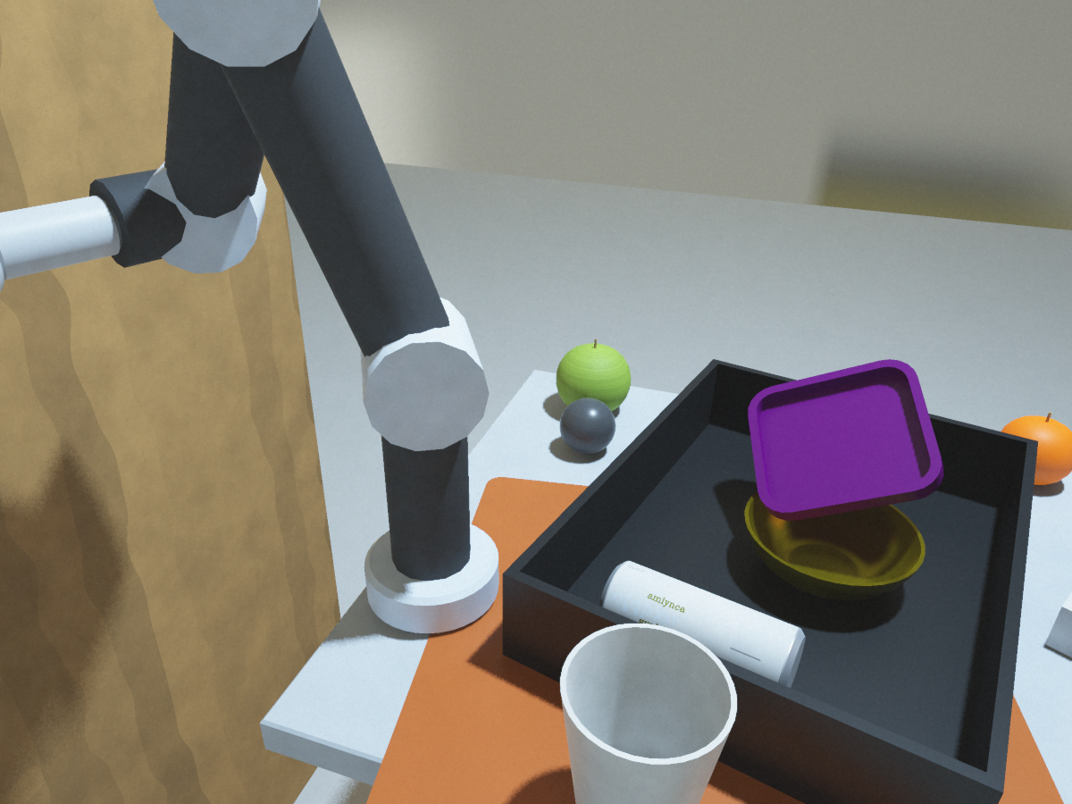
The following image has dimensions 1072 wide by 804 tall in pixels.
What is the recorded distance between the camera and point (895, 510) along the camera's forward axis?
64.9 cm

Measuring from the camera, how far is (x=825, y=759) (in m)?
0.45

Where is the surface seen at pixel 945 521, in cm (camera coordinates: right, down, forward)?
(36.8, 10.7, 70.8)

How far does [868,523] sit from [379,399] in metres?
0.43

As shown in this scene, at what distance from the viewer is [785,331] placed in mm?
3016

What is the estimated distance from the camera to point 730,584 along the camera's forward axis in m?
0.63

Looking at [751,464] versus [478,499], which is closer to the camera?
[478,499]

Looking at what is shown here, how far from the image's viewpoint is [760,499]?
2.193 feet

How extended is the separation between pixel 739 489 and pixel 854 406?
136mm

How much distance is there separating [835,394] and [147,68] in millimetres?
707

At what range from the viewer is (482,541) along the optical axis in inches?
24.41

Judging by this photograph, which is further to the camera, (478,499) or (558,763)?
(478,499)

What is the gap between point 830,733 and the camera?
0.44m

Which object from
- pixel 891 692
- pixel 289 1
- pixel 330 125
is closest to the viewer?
pixel 289 1

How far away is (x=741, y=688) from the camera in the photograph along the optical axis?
457 millimetres

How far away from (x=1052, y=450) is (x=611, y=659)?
0.53 meters

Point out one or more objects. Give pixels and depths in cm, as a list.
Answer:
- tray (843, 441): 65.4 cm
- can (707, 621): 52.4 cm

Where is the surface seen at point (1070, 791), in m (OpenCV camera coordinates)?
(0.324, 0.237, 0.478)
